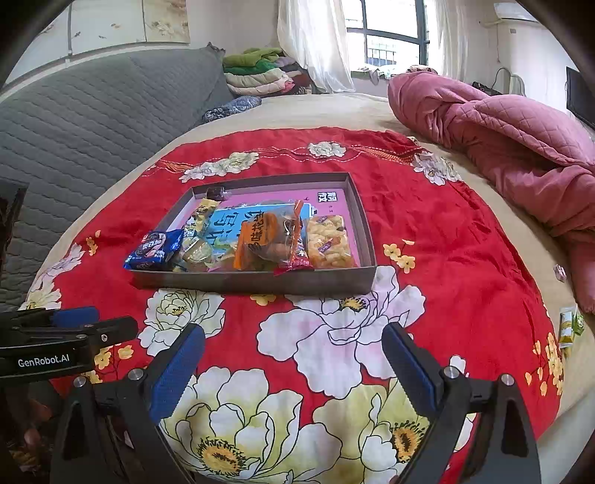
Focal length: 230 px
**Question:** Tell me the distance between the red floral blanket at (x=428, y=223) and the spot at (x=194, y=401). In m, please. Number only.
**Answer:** 0.357

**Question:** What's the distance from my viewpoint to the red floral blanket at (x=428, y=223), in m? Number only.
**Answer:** 0.292

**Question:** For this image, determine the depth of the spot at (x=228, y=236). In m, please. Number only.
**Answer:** 0.314

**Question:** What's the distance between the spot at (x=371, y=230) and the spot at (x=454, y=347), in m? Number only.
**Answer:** 0.183

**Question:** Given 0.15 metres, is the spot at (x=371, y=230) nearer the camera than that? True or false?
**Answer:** False.

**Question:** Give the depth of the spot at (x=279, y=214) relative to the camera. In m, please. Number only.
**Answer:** 0.223

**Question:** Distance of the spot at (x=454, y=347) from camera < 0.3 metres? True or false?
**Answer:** True.

